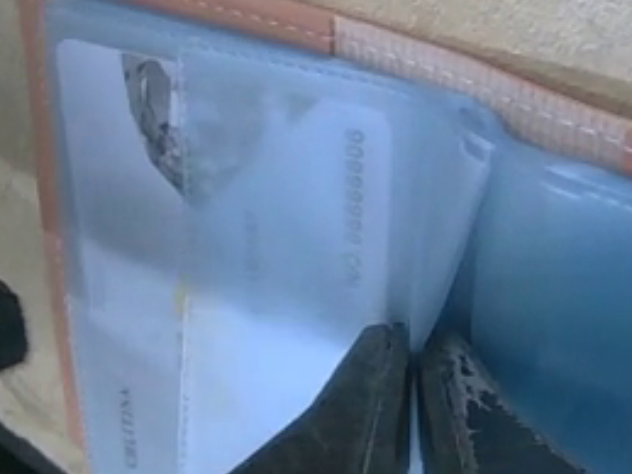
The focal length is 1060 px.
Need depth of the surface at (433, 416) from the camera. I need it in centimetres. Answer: 10.8
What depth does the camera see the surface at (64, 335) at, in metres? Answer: 0.213
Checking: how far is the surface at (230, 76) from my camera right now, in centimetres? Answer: 14.6
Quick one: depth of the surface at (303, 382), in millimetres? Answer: 162
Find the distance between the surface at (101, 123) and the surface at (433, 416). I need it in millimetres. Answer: 79
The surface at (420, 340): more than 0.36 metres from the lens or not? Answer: Nope.
